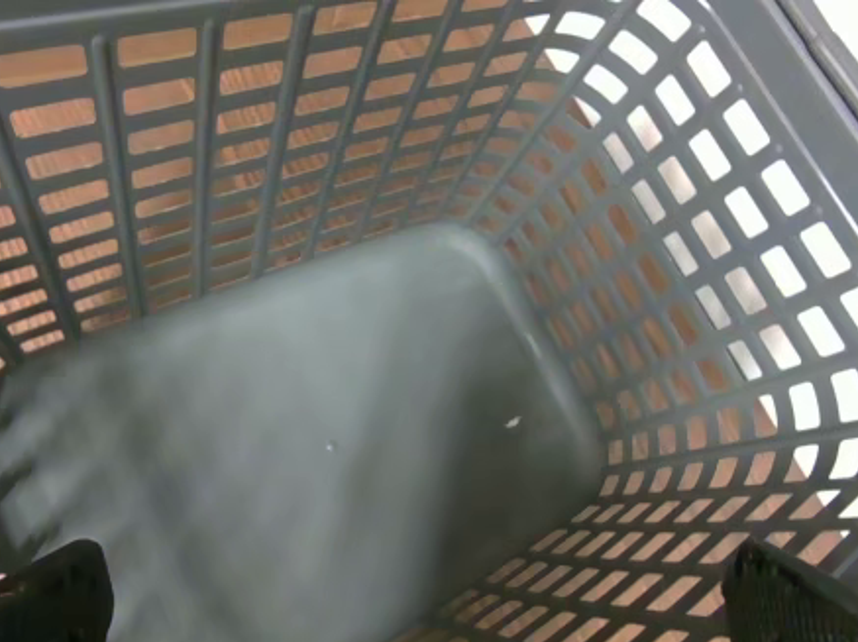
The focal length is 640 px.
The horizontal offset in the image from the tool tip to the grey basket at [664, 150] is 5.3 inches right.
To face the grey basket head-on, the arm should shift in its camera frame up.
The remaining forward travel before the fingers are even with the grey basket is 11.2 inches.
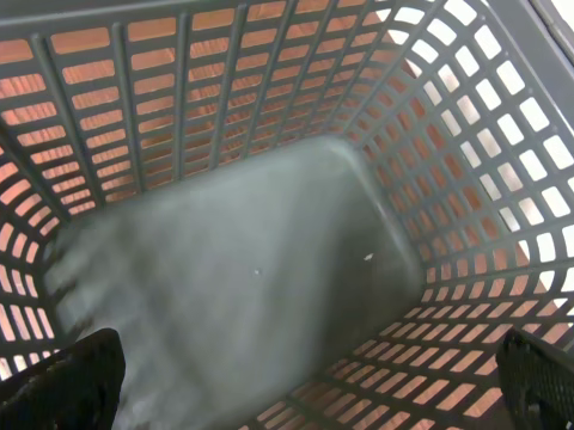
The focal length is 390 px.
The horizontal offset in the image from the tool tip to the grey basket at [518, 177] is 7.1 inches right.
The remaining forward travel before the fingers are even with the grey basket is 9.4 inches.
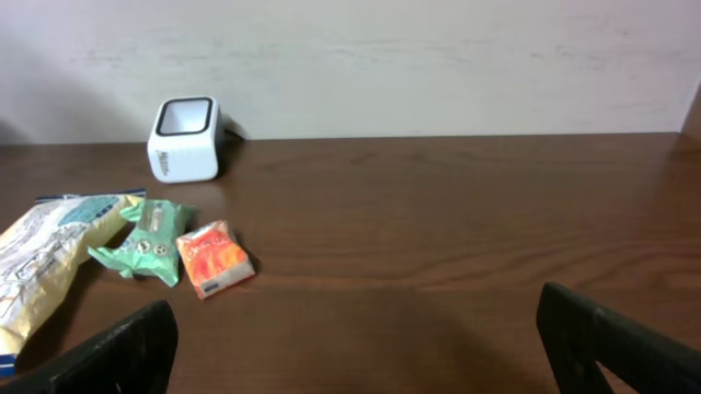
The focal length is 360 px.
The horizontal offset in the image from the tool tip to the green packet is 7.3 inches left.
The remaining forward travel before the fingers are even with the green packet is 7.8 inches.
